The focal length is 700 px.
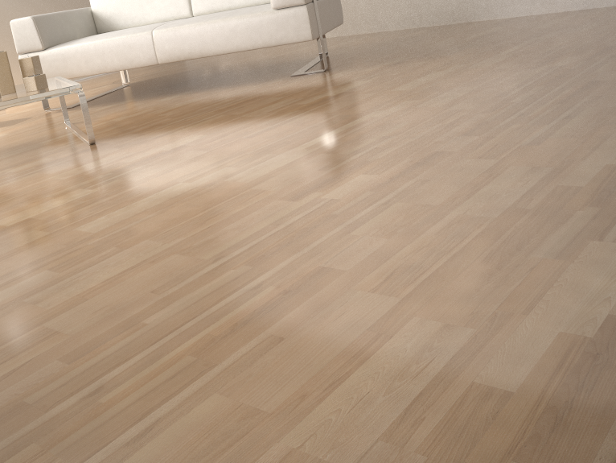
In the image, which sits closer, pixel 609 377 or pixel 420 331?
pixel 609 377

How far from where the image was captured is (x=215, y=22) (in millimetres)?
3570

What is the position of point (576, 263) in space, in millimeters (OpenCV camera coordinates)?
(412, 45, 1135)

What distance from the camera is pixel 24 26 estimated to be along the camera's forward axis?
383cm

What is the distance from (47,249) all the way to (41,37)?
264 centimetres

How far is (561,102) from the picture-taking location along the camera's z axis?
2.12 metres

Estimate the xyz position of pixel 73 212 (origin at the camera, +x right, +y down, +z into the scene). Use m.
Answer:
(-0.63, -0.05, 1.90)

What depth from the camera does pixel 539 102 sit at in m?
2.17

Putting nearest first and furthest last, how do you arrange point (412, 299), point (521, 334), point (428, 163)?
point (521, 334)
point (412, 299)
point (428, 163)

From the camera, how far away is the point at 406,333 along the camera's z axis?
1.03 meters

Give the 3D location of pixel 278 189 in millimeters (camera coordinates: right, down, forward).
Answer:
(-73, -104, 1775)

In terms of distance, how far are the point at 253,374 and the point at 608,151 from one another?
104 centimetres

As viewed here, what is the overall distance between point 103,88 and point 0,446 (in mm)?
4242

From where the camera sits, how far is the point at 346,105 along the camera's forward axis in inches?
105

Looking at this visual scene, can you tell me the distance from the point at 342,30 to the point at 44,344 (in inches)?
184

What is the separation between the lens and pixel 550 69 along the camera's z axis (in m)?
2.64

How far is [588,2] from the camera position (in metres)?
4.28

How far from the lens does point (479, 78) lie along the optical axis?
2.72m

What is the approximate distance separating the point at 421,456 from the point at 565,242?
56 cm

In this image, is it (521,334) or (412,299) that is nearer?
(521,334)

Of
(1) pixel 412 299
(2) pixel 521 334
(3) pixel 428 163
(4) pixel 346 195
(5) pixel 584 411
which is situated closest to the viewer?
(5) pixel 584 411

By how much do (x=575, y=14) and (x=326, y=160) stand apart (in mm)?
2920

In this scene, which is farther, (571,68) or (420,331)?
(571,68)
